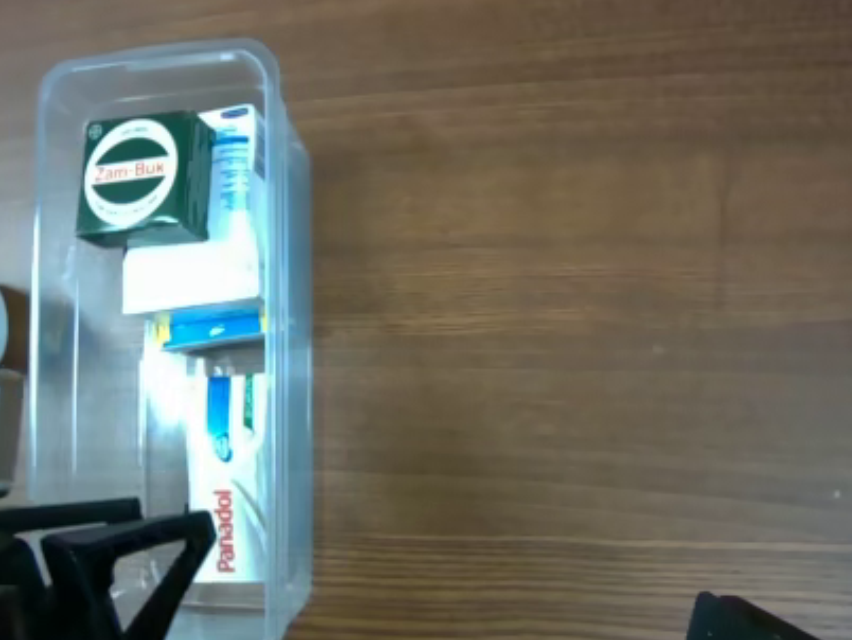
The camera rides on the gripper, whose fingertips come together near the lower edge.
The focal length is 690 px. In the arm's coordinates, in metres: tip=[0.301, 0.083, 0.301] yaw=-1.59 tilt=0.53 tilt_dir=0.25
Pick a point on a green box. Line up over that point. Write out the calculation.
Green box: pixel (147, 181)
Where the gripper would land: (459, 474)
Gap right in the image: about -0.150 m
Gap up in the image: about 0.148 m
Image right, in the arm's axes = (cos(yaw), sin(yaw)) = (cos(-1.59), sin(-1.59)) = (-0.019, -1.000)
Image up, in the arm's axes = (-sin(yaw), cos(yaw)) = (1.000, -0.019)
Move = gap right * image right + gap up * image up = -0.150 * (-0.019, -1.000) + 0.148 * (1.000, -0.019) = (0.151, 0.147) m
Goal = tip + move = (0.301, 0.083) + (0.151, 0.147) = (0.452, 0.230) m
Distance to move = sqrt(0.151^2 + 0.147^2) = 0.211 m
Already lined up (within 0.02 m)? 0.211 >= 0.02, so no
